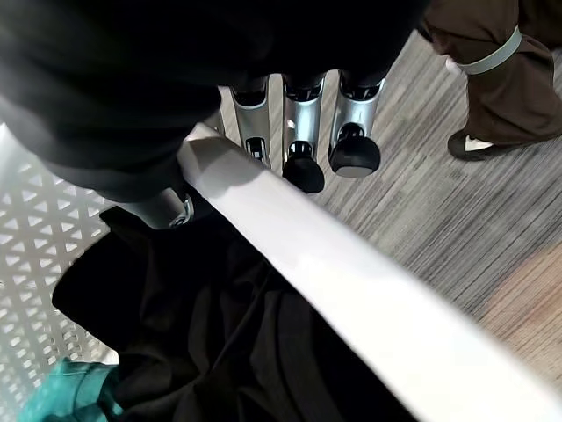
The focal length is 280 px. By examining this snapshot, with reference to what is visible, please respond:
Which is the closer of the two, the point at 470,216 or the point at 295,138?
the point at 295,138

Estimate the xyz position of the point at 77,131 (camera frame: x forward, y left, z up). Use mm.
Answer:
(50, 34, 17)

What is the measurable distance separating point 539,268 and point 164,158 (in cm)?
74.0

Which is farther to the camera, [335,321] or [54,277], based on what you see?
[54,277]

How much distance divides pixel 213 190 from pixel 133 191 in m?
0.028

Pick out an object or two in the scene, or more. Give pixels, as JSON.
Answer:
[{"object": "black garment", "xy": [220, 334]}]

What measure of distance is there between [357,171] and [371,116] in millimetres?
24

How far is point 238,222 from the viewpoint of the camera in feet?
0.294

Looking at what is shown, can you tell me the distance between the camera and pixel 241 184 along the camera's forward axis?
0.090 metres

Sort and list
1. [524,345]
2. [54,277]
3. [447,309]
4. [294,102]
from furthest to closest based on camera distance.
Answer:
[524,345], [54,277], [294,102], [447,309]

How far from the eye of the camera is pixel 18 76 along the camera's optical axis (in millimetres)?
42

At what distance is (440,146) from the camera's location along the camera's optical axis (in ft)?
2.398

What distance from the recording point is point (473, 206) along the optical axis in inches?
25.83

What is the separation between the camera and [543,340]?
0.509 metres

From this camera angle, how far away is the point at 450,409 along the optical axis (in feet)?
0.189

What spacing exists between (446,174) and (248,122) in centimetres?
75.0

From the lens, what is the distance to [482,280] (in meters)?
0.612

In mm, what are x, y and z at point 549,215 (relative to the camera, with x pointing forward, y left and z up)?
(550, -563, 17)
